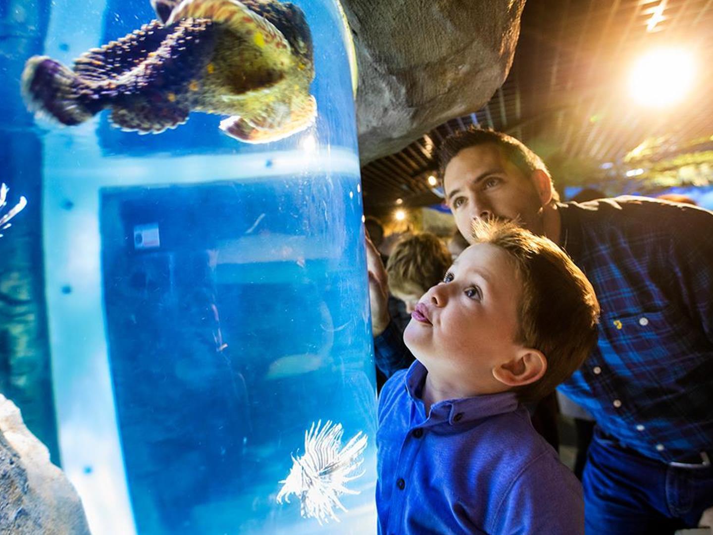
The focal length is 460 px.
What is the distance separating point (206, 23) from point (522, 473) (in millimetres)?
724

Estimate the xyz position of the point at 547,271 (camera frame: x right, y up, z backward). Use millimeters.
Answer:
(258, -5, -628)

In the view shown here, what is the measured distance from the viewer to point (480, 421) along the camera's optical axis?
2.29ft

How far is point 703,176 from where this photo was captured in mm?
2619

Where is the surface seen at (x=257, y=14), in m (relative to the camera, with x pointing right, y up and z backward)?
(-0.13, 0.34, -0.62)

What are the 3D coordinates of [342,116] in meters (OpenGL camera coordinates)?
(-0.02, 0.25, -0.77)

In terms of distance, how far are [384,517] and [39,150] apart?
709 mm

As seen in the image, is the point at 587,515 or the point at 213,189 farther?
the point at 587,515

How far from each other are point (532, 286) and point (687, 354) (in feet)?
2.12

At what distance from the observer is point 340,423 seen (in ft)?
2.20

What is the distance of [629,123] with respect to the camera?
1.45 metres

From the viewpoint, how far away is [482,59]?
1171mm

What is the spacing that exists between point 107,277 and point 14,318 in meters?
0.09

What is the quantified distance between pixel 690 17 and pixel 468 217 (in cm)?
97

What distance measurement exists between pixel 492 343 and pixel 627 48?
1.07 m

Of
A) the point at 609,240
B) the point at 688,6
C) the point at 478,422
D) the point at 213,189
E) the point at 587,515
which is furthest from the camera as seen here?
the point at 587,515

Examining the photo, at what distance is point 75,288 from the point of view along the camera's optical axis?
1.57 feet

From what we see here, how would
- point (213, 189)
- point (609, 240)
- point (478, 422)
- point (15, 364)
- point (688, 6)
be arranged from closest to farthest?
point (15, 364) < point (213, 189) < point (478, 422) < point (609, 240) < point (688, 6)

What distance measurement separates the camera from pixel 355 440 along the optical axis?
0.70 metres

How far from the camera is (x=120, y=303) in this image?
0.49 meters

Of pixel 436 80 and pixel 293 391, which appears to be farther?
pixel 436 80

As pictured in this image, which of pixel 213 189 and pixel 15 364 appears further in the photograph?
pixel 213 189

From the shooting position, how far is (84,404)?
471 millimetres
